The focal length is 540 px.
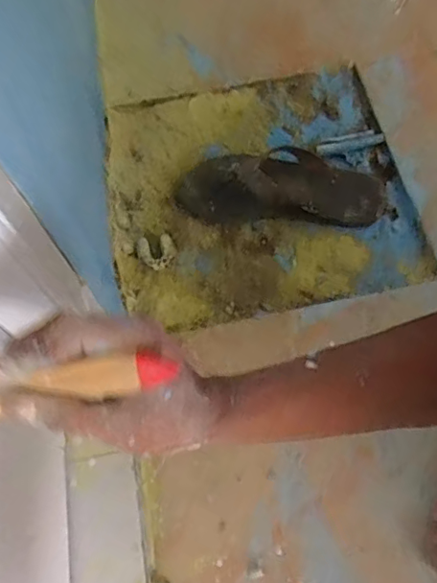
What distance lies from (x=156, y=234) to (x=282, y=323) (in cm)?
22.7

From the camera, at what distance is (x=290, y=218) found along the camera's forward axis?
2.437ft

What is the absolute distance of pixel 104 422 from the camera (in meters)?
0.319

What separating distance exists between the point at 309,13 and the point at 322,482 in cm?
83.3

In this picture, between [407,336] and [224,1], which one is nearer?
[407,336]

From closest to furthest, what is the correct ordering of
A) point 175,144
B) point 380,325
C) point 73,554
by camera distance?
point 73,554 → point 380,325 → point 175,144

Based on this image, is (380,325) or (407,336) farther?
(380,325)

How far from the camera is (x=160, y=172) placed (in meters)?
0.807

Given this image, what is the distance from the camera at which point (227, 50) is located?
3.809ft

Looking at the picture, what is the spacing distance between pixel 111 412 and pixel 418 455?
1.287 feet

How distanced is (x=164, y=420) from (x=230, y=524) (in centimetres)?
28.3

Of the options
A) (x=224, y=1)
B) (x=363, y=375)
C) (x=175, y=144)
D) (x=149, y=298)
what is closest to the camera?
(x=363, y=375)

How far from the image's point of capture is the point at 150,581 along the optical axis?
54.2cm

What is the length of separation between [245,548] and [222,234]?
0.410 metres

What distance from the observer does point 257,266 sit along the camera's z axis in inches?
28.66

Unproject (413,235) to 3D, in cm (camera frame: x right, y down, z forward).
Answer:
(26.5, -7.6, 71.3)

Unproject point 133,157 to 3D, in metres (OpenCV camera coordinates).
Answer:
(-0.127, -0.202, 0.831)

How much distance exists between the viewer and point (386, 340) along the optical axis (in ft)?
1.271

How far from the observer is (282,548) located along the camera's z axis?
550 millimetres

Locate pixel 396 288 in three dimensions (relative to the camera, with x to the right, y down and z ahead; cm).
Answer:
(23.2, -0.4, 68.5)

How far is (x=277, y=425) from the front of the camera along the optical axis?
374 millimetres

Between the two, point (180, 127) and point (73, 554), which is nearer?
point (73, 554)

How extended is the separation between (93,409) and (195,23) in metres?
1.040
